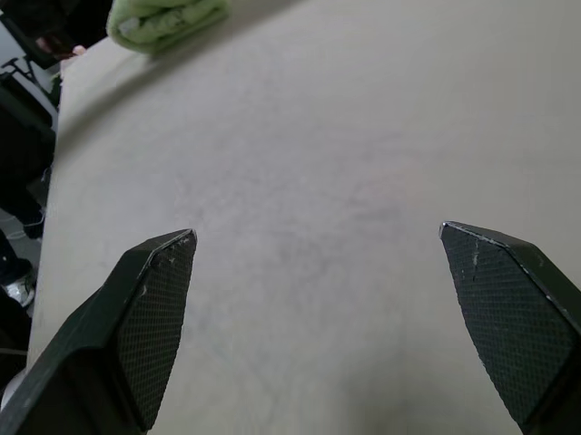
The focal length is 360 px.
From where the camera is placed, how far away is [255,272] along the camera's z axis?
0.536ft

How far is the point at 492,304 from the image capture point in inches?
3.05

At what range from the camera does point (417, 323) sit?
11.9 centimetres

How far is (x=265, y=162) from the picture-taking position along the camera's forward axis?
21.3 cm

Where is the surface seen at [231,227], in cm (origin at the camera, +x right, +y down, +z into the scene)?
(-2.9, 0.6, 18.9)

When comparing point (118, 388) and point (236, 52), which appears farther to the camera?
point (236, 52)

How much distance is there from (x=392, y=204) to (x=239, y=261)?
0.075m

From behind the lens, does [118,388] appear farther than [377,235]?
No

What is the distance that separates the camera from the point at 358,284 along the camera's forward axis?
5.45 inches

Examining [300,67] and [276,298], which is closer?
[276,298]

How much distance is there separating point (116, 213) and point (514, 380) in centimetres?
24.5

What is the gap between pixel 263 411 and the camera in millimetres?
122

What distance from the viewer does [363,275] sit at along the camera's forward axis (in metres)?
0.140

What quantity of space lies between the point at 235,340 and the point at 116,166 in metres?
0.216

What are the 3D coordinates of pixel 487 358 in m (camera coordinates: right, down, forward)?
(0.045, 0.032, 0.079)

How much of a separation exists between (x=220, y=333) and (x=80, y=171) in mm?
251

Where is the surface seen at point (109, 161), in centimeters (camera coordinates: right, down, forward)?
(-15.5, -4.7, 31.1)

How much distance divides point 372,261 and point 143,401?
99 millimetres

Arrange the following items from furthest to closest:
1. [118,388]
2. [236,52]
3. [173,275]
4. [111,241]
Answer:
[236,52], [111,241], [173,275], [118,388]

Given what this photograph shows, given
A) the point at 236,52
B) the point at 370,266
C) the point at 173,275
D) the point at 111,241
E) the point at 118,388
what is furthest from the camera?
the point at 236,52

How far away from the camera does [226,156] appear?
0.237m

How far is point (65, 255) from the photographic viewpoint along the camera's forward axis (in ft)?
0.790

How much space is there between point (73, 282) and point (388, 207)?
0.627 ft
